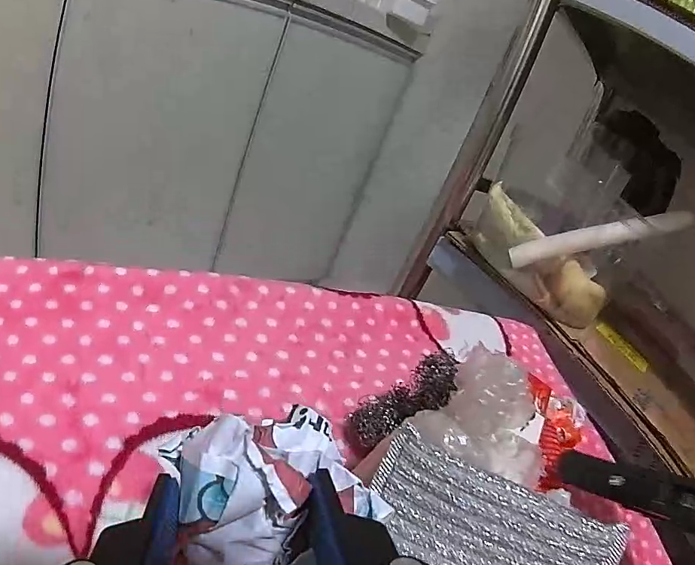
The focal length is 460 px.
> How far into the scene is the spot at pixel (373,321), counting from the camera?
35.2 cm
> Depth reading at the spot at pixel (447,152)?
101.9 cm
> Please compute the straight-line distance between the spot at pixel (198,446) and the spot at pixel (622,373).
50.7 cm
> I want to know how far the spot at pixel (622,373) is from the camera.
46.0 cm
